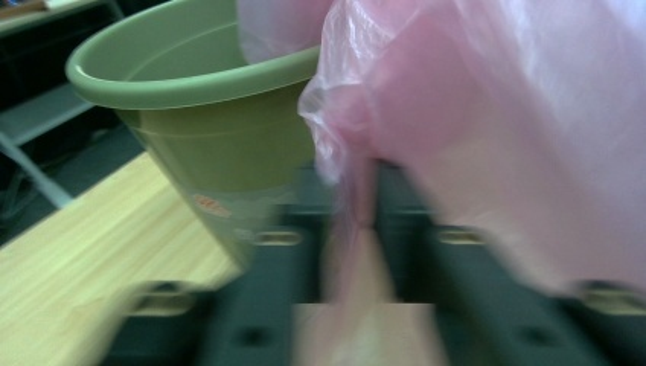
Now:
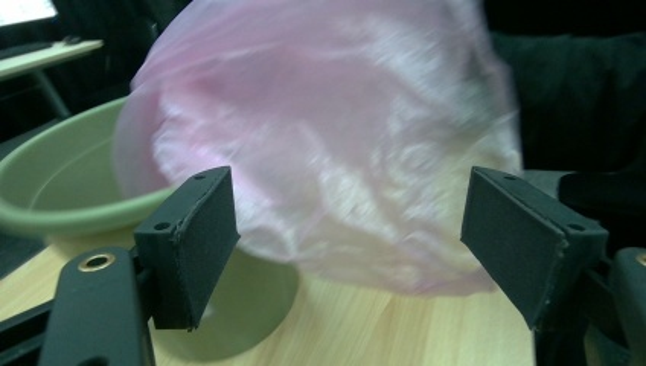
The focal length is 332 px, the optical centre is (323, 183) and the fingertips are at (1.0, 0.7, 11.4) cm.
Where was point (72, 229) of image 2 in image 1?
[186, 100]
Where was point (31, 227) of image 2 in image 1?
[125, 98]
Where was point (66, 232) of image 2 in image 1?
[174, 106]
